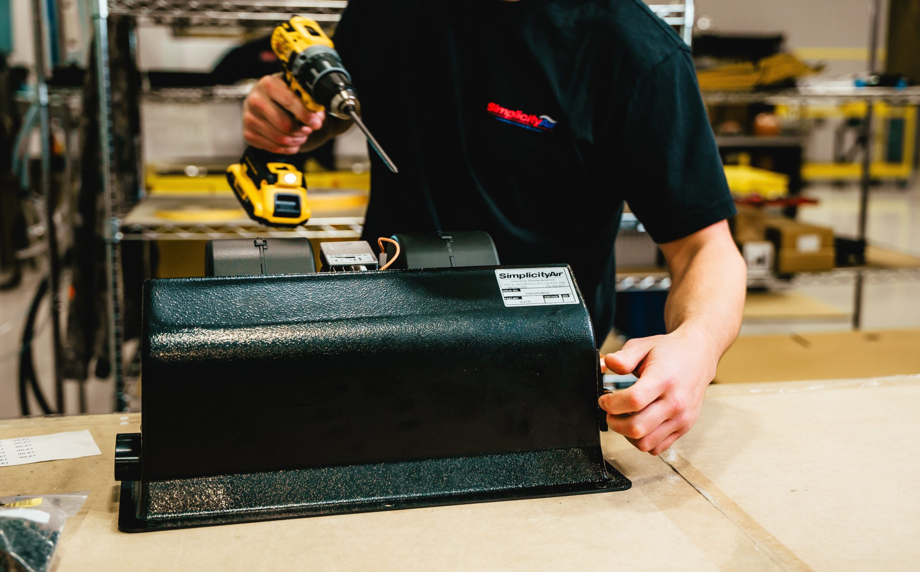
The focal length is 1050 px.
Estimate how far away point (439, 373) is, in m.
0.931
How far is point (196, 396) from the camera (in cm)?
88.9
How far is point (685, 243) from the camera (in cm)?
120.9
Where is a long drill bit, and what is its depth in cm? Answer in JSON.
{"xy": [372, 140], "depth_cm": 108.9}
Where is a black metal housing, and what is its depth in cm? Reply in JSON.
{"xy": [359, 397], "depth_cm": 91.8}
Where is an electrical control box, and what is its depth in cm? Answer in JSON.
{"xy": [347, 256], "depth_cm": 99.4}
